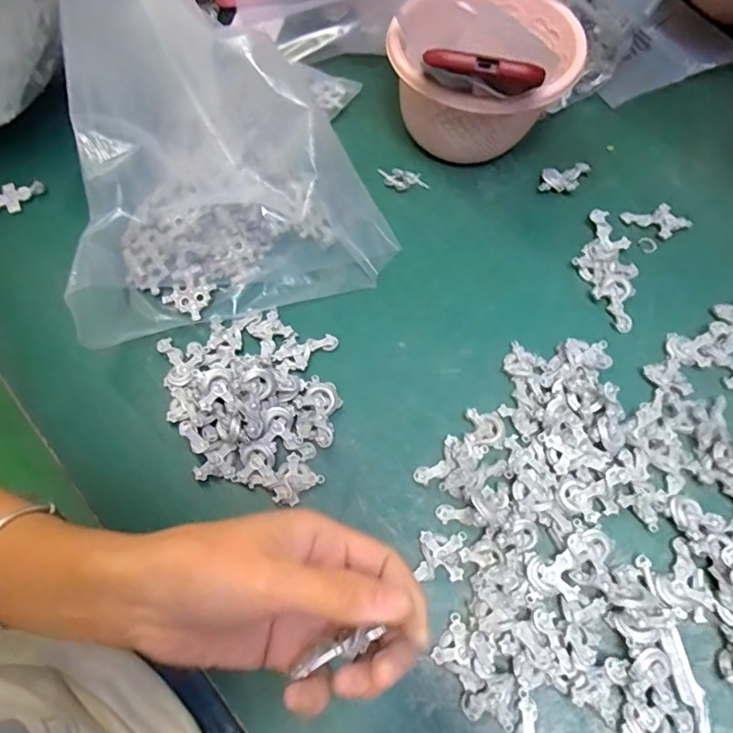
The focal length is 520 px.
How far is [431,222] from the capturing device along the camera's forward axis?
0.46 m

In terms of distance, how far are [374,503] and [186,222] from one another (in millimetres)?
252

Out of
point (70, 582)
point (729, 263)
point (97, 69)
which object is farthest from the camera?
point (729, 263)

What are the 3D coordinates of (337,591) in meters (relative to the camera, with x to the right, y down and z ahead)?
(-0.012, 0.083, 0.192)

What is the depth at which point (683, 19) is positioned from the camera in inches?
22.64

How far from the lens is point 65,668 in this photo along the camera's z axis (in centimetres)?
33.1

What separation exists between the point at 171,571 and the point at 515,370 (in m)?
0.28

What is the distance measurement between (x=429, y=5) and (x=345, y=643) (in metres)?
0.46

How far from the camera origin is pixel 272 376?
34.8 cm

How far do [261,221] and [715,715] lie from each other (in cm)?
42.8

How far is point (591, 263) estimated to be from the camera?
0.44 m

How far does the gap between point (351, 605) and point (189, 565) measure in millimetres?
64

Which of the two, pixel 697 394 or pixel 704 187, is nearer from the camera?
pixel 697 394

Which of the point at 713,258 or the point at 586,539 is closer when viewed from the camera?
the point at 586,539

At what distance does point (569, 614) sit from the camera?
32.3 cm

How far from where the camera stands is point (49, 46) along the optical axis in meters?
0.41

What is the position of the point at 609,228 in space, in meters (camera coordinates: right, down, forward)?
(0.191, -0.110, 0.449)

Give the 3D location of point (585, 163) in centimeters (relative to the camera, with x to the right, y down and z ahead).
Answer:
(18.6, -17.7, 48.5)

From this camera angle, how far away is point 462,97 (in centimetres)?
40.9

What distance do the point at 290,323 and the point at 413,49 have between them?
23.3cm

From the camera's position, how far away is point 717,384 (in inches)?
15.87

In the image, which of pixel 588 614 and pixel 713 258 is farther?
pixel 713 258

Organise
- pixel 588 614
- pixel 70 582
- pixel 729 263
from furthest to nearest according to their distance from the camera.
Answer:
pixel 729 263 > pixel 588 614 > pixel 70 582
